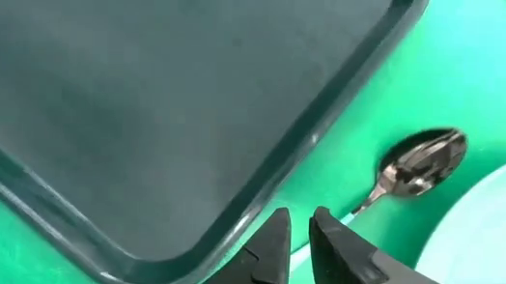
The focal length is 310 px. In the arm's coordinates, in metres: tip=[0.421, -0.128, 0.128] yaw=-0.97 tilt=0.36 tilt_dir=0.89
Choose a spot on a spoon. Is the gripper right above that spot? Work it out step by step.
Spoon: pixel (423, 158)
Where the gripper would land: (308, 195)
Gap right in the image ≈ 0.081 m
Gap up in the image ≈ 0.028 m
Image right, in the arm's axes = (cos(yaw), sin(yaw)) = (cos(-0.97), sin(-0.97)) = (0.565, -0.825)
Image up, in the arm's axes = (-sin(yaw), cos(yaw)) = (0.825, 0.565)
Move = gap right × image right + gap up × image up = 0.081 × (0.565, -0.825) + 0.028 × (0.825, 0.565) = (0.069, -0.051) m
Target = tip + move = (0.421, -0.128) + (0.069, -0.051) = (0.490, -0.179) m
Distance to move = √(0.069² + (-0.051)²) = 0.086 m
Lined up (within 0.02 m)? 0.086 ≥ 0.02, so no
